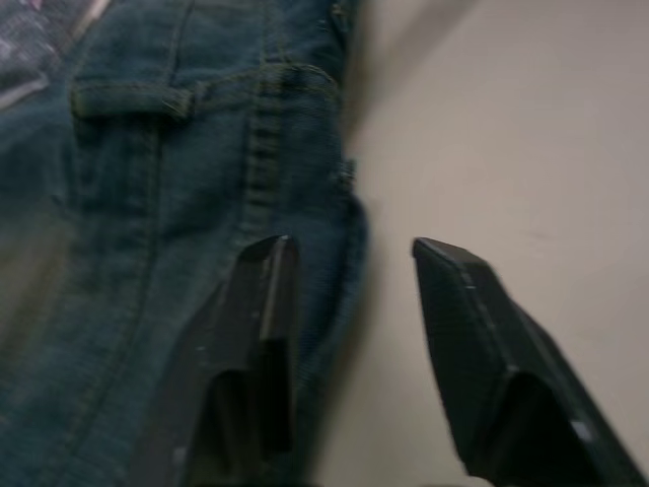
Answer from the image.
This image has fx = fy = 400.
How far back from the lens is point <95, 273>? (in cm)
Seen from the camera, point <95, 273> lies at a depth of 16.8 centimetres.
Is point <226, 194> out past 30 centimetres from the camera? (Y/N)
N
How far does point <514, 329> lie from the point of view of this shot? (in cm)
Point <514, 329> is at a depth of 6.2 centimetres.
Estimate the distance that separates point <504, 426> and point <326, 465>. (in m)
The actual distance between point <504, 426> and point <326, 465> is close to 0.063 metres.
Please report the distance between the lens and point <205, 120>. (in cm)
Seen from the camera, point <205, 120> lies at a depth of 15.8 centimetres.
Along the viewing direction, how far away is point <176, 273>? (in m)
Point <176, 273> lies at roughly 0.152 metres from the camera.
